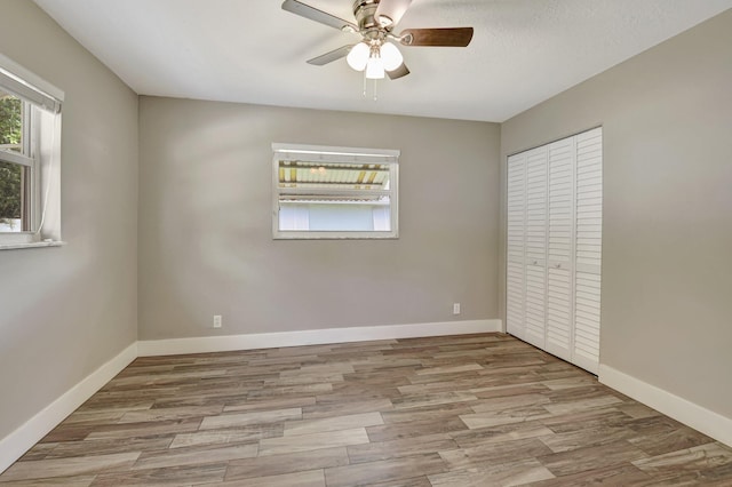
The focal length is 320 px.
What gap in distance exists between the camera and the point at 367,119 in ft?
11.5

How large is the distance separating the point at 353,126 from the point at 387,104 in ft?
1.40

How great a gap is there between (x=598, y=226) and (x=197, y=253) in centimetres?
360

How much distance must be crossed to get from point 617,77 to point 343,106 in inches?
91.1

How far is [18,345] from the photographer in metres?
1.72

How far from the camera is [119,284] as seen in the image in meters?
2.78

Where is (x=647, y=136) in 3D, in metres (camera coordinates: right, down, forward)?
(1.98, -0.75, 2.28)

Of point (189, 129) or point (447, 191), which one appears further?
point (447, 191)

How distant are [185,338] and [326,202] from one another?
76.1 inches

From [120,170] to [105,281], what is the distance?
3.11 ft

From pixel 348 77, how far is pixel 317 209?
4.37ft

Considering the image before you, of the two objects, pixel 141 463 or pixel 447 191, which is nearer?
pixel 141 463

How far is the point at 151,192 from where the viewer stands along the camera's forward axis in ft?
10.1

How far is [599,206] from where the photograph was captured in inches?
104

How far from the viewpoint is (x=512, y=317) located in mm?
3711

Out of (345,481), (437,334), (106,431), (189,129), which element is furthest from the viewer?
(437,334)

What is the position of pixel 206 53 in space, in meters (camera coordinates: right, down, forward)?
(-1.14, -1.36, 2.32)

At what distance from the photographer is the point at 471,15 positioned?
1935mm

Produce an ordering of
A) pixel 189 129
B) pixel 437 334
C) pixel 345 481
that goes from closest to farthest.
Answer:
pixel 345 481, pixel 189 129, pixel 437 334

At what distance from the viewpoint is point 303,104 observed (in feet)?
10.7

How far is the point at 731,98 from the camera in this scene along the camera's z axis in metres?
1.85

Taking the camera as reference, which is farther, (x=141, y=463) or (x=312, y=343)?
(x=312, y=343)

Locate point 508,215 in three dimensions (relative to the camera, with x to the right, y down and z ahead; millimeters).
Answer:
(1650, -325, 3760)
